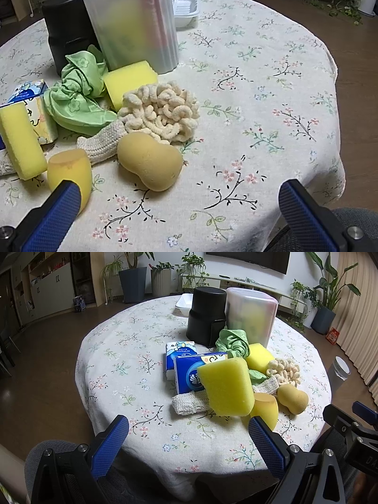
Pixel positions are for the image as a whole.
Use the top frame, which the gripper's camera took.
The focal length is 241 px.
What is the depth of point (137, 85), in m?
0.261
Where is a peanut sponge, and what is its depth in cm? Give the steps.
Position in the image: (149, 160)
Edge pixels: (139, 178), (157, 140)
Size in the image = √((157 - 139)² + (178 - 140)²) = 42 px
Real size ≈ 3.3 cm
Distance = focal length · real size / size in the image = 241 · 3.3 / 42 = 18.9 cm
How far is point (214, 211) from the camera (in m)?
0.181
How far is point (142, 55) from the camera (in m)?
0.297
